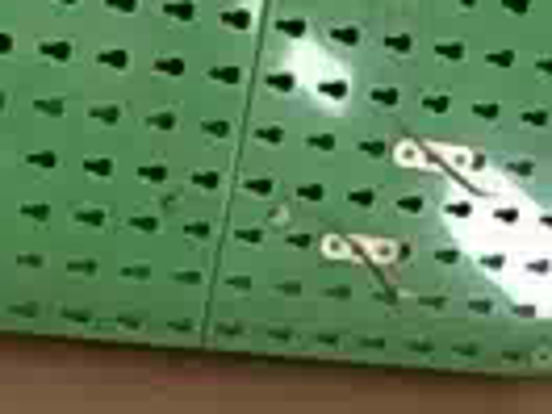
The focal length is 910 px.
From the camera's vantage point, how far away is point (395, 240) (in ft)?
2.920

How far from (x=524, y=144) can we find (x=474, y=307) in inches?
6.83

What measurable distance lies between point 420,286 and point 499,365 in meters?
0.135

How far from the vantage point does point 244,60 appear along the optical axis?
2.601ft

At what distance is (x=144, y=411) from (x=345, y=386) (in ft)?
0.709

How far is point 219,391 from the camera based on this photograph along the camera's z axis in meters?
0.868

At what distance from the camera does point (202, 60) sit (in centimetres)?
78.5

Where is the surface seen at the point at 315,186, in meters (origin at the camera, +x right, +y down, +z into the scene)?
(0.035, -0.020, 0.854)

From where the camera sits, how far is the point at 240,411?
0.846 meters

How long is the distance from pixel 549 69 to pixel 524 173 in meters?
0.102

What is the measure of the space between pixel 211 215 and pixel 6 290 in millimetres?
204

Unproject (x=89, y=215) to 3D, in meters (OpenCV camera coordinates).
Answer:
(-0.174, 0.008, 0.829)

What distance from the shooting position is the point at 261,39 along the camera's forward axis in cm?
78.8

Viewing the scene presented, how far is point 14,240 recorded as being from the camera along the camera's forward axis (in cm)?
81.2

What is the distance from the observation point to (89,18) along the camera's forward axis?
0.752m

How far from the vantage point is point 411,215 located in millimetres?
883

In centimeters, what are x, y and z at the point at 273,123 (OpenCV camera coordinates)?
(-0.4, -7.6, 82.0)

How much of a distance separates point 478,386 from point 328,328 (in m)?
0.186
